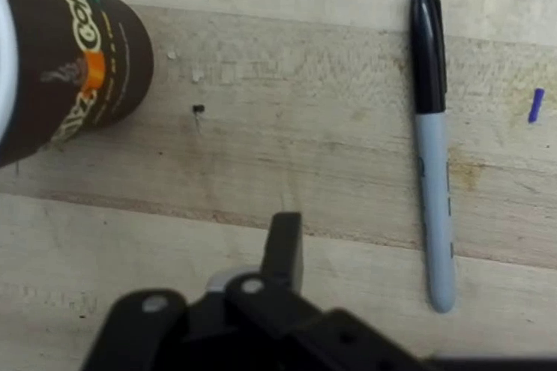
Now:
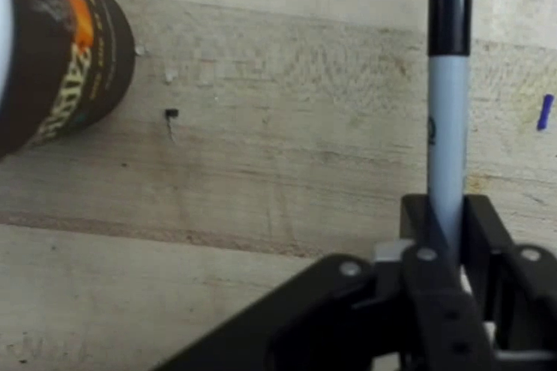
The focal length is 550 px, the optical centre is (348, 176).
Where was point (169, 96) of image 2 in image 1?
[196, 93]
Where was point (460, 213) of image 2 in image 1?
moved
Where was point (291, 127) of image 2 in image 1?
[300, 120]
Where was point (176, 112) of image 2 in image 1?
[202, 108]
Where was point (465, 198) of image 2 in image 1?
moved
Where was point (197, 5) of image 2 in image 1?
[219, 14]
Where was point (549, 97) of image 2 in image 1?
[540, 91]
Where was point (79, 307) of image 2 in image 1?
[126, 273]
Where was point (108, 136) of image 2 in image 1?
[147, 128]
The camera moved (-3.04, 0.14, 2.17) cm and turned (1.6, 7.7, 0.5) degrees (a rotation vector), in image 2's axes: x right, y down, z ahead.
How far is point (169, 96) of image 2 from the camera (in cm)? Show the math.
Match in image 1: (196, 93)
Lens distortion: small
Corrected for the turn = (196, 93) rotated by (-1.6, -7.7, -0.5) degrees = (113, 107)
Shift in x = 113 − 169 = -56 px
Pixels from centre = 113 − 348 = -235 px
Depth = (focal length × move right − pixels from centre × move ahead) / shift = (550 × (-3.04) − (-235) × 2.17) / (-56) = (-1672 − (-509.95)) / (-56) = -1162.05 / (-56) = 20.8 cm
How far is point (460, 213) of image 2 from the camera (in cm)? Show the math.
Match in image 1: it moved, so can't triangulate
Depth by eye ≈ 16.5 cm
